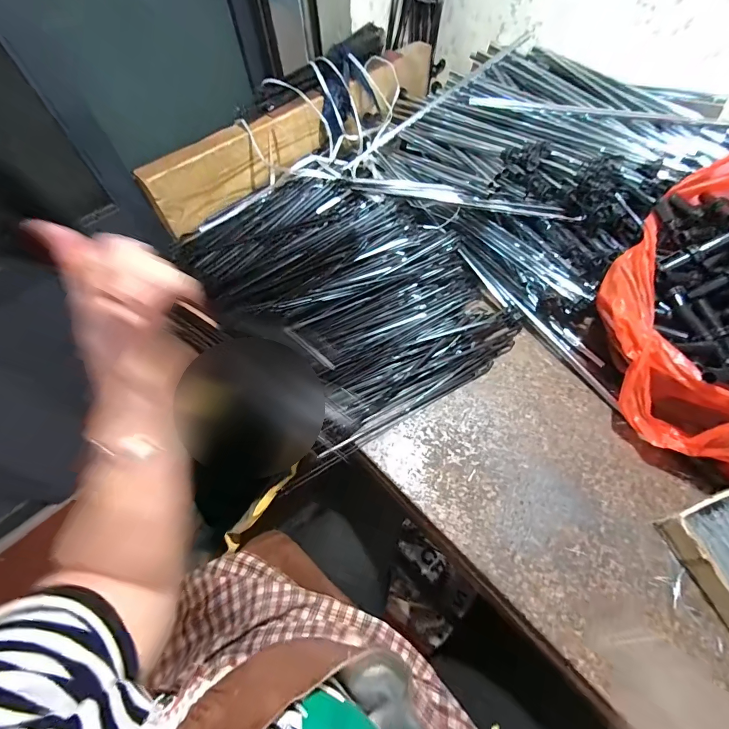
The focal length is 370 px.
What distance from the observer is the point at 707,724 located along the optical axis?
0.607 ft

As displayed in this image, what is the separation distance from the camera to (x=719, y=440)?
349 mm

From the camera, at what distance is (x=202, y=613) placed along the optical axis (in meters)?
0.442

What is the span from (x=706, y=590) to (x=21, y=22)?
1.120 m

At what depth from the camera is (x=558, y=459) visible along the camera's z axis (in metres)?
0.413

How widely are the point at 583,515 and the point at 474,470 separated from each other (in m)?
0.115

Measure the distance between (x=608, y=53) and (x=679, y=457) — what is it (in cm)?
59.9

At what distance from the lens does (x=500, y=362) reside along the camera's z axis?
478mm

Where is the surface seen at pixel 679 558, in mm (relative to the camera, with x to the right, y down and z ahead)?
(304, 187, 356)

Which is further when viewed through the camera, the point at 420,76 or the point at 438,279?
the point at 420,76

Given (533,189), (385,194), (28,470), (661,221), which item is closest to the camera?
(28,470)

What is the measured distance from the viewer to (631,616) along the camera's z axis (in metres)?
0.337

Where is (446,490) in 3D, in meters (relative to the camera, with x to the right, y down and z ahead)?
(0.089, 0.137, 0.400)

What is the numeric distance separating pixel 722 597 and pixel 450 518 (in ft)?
0.791

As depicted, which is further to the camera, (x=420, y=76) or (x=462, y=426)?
(x=420, y=76)

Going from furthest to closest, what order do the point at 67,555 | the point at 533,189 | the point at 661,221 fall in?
the point at 533,189 > the point at 661,221 > the point at 67,555

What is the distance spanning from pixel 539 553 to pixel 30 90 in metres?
0.972

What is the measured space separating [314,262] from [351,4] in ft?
1.533

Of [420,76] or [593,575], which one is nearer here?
[593,575]

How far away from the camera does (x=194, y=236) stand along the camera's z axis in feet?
1.823

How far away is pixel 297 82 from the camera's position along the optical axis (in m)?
0.586

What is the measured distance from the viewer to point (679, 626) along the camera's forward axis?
0.334 metres

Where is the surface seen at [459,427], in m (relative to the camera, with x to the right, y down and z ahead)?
(0.112, 0.075, 0.436)
